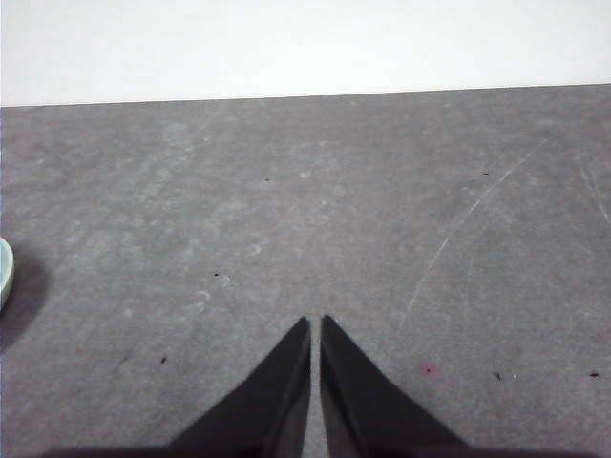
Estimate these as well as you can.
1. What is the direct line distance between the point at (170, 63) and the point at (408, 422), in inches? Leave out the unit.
28.3
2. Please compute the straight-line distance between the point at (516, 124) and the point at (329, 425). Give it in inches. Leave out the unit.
21.4
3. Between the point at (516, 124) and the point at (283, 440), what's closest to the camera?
point at (283, 440)
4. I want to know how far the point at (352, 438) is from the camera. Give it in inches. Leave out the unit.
3.0
